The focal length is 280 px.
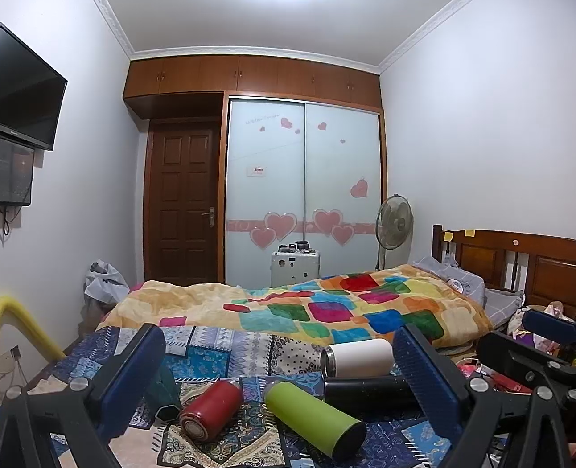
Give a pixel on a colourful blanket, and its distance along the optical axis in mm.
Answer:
(324,308), 1032 mm

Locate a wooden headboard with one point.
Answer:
(538, 268)

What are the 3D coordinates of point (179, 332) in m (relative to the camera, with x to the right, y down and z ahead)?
(-0.314, 0.284, 0.717)

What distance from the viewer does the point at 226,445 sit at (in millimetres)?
302

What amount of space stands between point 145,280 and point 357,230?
7.702 ft

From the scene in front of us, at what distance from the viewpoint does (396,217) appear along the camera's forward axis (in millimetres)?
2026

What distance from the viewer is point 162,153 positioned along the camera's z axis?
2.76 metres

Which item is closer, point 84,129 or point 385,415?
point 385,415

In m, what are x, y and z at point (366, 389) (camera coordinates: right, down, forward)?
(0.128, 0.248, 0.378)

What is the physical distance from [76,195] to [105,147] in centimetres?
61.9

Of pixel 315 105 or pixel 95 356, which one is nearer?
pixel 95 356

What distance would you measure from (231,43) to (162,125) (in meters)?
1.23

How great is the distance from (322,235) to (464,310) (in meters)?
1.60

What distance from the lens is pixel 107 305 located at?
156.5 centimetres

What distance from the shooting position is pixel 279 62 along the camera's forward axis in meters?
2.30

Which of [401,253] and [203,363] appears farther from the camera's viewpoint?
[401,253]

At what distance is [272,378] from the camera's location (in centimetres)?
52.0

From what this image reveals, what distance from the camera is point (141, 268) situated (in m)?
2.76

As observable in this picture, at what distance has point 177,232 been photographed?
2.83 meters
